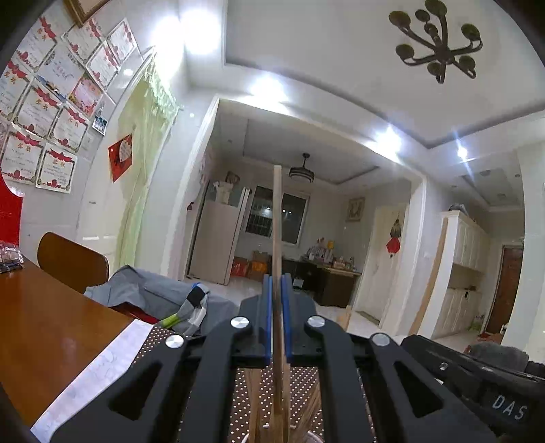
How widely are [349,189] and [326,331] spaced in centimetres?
454.0

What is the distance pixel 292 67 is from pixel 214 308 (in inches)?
81.15

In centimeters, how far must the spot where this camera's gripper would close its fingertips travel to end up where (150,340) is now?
39.3

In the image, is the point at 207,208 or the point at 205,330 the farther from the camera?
the point at 207,208

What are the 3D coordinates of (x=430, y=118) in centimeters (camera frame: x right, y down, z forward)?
(164.2, -115.3, 151.2)

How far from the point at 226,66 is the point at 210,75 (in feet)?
0.804

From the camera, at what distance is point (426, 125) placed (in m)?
1.657

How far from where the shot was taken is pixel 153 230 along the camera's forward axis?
1.828m

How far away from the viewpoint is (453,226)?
220.1 cm

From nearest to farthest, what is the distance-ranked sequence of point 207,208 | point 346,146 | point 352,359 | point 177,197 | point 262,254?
point 352,359 → point 177,197 → point 346,146 → point 207,208 → point 262,254

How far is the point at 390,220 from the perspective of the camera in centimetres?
314.6

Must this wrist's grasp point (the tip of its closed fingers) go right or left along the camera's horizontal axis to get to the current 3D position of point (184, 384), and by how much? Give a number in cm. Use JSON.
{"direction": "left", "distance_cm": 2.7}

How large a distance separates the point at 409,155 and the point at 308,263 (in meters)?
2.837

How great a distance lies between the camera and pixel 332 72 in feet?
4.908

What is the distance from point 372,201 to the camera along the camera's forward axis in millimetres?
3607

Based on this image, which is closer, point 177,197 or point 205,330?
point 205,330

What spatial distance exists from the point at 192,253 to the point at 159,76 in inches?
107.47

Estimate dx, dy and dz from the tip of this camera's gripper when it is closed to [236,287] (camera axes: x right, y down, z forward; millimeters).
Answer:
(-636, 962, 3260)

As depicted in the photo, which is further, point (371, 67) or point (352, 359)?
point (371, 67)

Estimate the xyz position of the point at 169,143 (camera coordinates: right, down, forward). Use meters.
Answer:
(-1.089, -0.876, 1.853)

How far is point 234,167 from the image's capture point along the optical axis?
4285 millimetres

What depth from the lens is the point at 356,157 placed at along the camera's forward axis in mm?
3025

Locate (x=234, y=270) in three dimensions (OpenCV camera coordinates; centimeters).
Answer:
(-82.6, 88.1, 418.9)

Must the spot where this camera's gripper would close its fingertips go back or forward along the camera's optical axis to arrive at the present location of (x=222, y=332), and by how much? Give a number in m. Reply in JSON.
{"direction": "back", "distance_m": 0.069}

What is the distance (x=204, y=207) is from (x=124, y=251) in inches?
70.84

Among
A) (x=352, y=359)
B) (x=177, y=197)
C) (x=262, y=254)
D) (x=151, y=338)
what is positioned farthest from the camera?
(x=262, y=254)

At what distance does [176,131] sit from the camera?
6.121 feet
